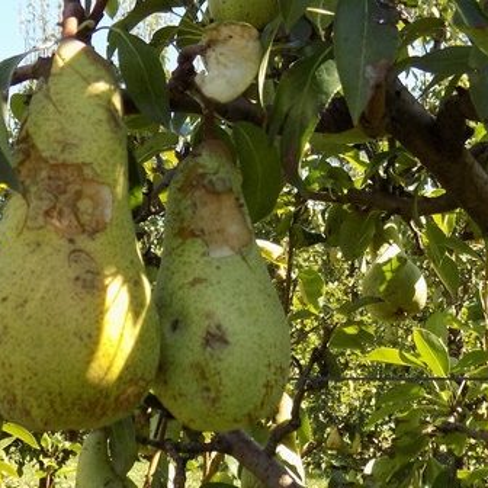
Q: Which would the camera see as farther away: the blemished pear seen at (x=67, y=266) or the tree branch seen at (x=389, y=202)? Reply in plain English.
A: Of the pair the blemished pear seen at (x=67, y=266) and the tree branch seen at (x=389, y=202), the one farther out is the tree branch.
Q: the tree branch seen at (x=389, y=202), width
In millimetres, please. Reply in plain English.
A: The tree branch seen at (x=389, y=202) is roughly 10 mm across.
